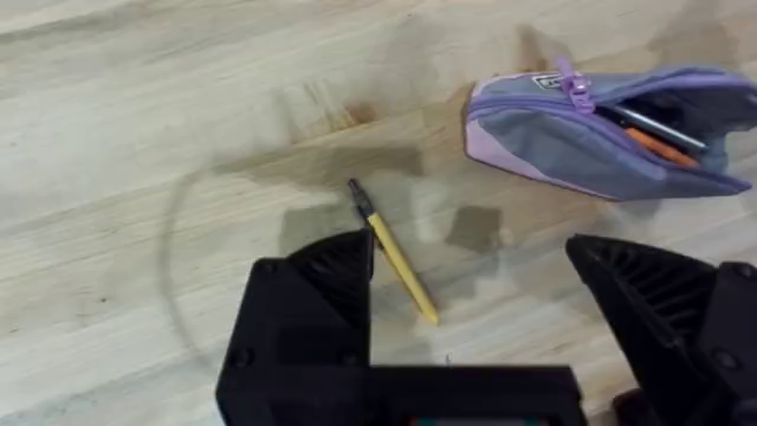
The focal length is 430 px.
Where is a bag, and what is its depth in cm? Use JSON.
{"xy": [539, 135], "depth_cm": 31.8}
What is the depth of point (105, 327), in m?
0.34
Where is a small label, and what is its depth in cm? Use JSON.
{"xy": [548, 82], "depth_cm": 35.2}
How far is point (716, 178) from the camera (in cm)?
31.4
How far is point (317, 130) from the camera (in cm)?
36.5
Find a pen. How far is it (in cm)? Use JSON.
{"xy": [393, 252], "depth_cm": 37.2}
